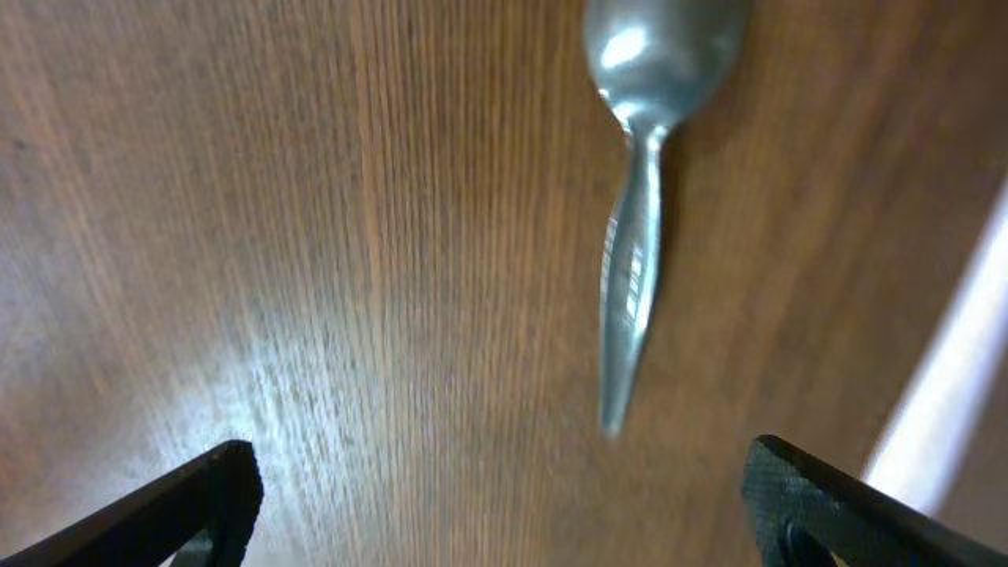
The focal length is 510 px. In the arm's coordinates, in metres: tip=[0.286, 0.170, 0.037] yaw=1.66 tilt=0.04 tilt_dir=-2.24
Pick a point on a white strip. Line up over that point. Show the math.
White strip: at (911, 470)
Spot straight below the gripper: (508, 333)
Offset right in the image ≈ 0.123 m
Offset up in the image ≈ -0.044 m
Image right, in the arm's axes = (cos(yaw), sin(yaw)) = (cos(1.66), sin(1.66)) = (-0.089, 0.996)
Image up, in the arm's axes = (-sin(yaw), cos(yaw)) = (-0.996, -0.089)
Move = offset right * image right + offset up * image up = 0.123 * (-0.089, 0.996) + (-0.044) * (-0.996, -0.089) = (0.033, 0.126) m
Target = tip + move = (0.286, 0.170) + (0.033, 0.126) = (0.319, 0.296) m
Distance to move = sqrt(0.033^2 + 0.126^2) = 0.130 m
Already lined up (within 0.02 m)? 0.130 >= 0.02, so no
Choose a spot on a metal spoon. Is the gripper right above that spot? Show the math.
Metal spoon: at (663, 44)
Spot straight below the gripper: (508, 333)
Offset right in the image ≈ 0.030 m
Offset up in the image ≈ 0.072 m
Image right, in the arm's axes = (cos(yaw), sin(yaw)) = (cos(1.66), sin(1.66)) = (-0.089, 0.996)
Image up, in the arm's axes = (-sin(yaw), cos(yaw)) = (-0.996, -0.089)
Move = offset right * image right + offset up * image up = 0.030 * (-0.089, 0.996) + 0.072 * (-0.996, -0.089) = (-0.074, 0.023) m
Target = tip + move = (0.286, 0.170) + (-0.074, 0.023) = (0.212, 0.193) m
Distance to move = sqrt((-0.074)^2 + 0.023^2) = 0.077 m
Lined up (within 0.02 m)? 0.077 >= 0.02, so no
